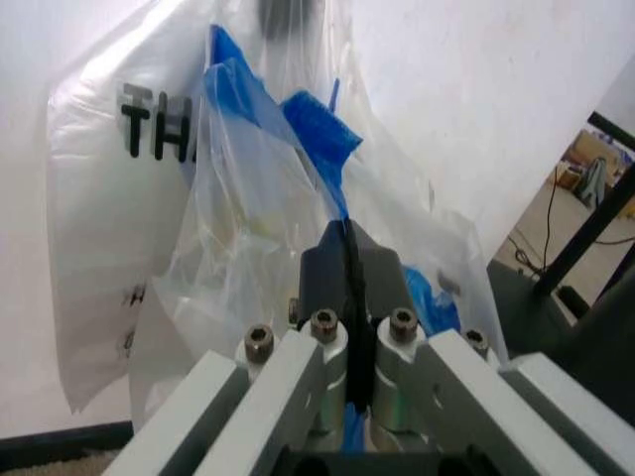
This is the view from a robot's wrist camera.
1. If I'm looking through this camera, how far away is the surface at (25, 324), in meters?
0.331 meters or so.
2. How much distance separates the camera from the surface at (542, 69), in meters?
About 0.406 meters from the camera.
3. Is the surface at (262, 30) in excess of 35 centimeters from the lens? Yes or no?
No
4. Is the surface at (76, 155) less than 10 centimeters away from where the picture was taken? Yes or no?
No
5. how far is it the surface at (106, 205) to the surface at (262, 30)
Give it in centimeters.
I get 15.8 centimeters.
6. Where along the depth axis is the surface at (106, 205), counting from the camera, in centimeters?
The surface at (106, 205) sits about 24.8 centimeters away.
